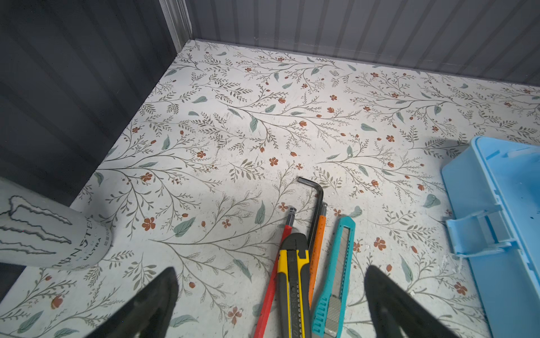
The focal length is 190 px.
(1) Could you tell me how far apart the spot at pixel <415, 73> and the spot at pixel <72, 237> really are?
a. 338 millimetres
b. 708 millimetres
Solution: b.
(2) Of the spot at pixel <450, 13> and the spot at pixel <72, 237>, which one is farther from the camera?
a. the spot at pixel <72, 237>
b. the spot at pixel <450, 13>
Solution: b.
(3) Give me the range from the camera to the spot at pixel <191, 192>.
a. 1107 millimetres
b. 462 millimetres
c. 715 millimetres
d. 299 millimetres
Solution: d.
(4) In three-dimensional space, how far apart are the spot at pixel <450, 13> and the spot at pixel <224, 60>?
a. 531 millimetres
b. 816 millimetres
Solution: a.
